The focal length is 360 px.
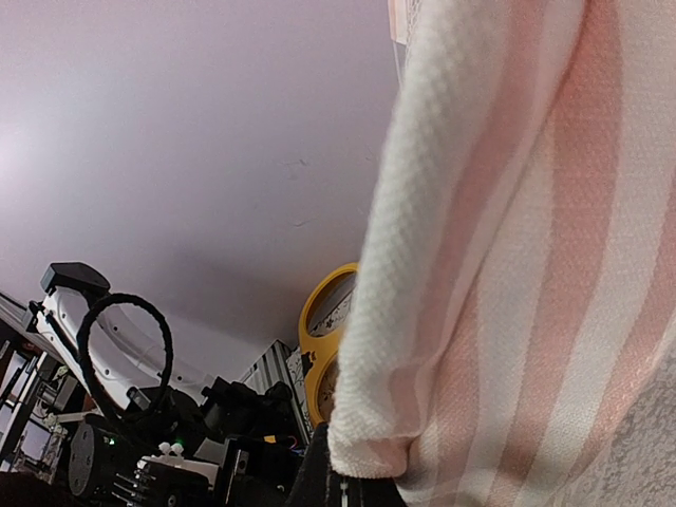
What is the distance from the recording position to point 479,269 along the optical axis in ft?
0.252

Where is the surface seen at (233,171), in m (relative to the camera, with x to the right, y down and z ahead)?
(-0.178, -0.134, 0.576)

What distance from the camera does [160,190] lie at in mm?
547

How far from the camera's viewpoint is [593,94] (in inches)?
2.43

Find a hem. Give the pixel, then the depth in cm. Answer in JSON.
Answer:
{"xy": [364, 455], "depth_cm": 7.0}

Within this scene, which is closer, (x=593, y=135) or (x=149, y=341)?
(x=593, y=135)

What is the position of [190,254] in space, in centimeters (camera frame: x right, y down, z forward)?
(-26.5, 0.4, 60.4)

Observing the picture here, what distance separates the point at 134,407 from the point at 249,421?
0.197 meters

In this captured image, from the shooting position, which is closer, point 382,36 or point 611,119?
point 611,119

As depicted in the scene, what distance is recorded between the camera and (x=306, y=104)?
574 millimetres

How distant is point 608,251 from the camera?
7.0 centimetres

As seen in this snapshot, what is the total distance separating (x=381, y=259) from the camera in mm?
68

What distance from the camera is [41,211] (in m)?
0.491

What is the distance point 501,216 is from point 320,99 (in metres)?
0.569

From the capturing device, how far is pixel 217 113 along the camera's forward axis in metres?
0.532

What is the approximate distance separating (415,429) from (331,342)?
1.434 ft

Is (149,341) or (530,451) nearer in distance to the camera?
(530,451)

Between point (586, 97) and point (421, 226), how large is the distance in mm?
50
